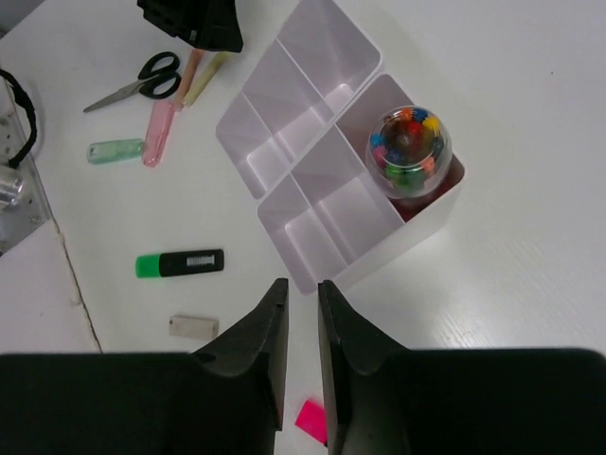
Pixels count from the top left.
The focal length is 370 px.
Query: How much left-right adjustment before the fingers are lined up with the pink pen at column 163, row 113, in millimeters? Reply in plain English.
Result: The left/right gap between the gripper fingers and the pink pen at column 163, row 113 measures 175 millimeters to the left.
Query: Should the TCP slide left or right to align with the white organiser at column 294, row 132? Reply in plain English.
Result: Measured against the claw, the white organiser at column 294, row 132 lies left.
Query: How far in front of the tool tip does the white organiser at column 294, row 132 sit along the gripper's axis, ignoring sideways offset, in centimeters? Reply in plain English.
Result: Counting only the direction the gripper points, the white organiser at column 294, row 132 is ahead of the jaw tips by 27.1 centimeters.
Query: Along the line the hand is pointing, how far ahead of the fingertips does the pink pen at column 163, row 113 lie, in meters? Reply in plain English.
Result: Ignoring sideways offset, the pink pen at column 163, row 113 is ahead of the fingertips along the gripper's pointing direction by 0.331 meters.
